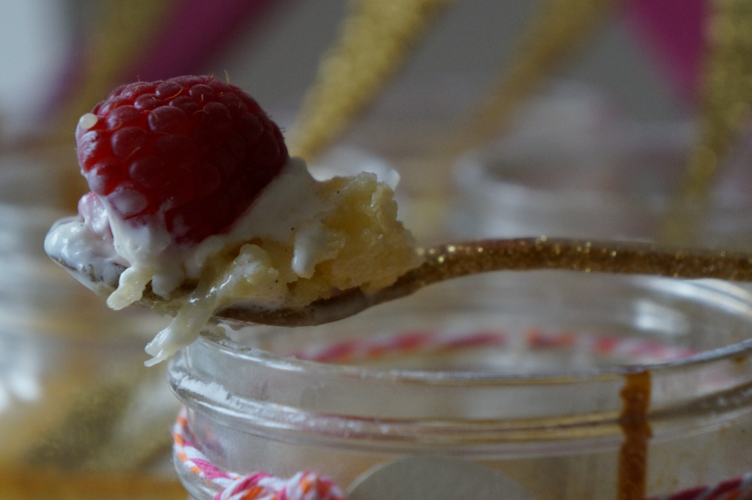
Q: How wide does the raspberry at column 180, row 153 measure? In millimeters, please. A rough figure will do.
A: 21 millimeters
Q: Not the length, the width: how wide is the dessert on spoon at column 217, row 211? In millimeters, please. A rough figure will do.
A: 35 millimeters
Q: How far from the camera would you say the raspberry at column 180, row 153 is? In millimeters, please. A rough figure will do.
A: 116 millimeters
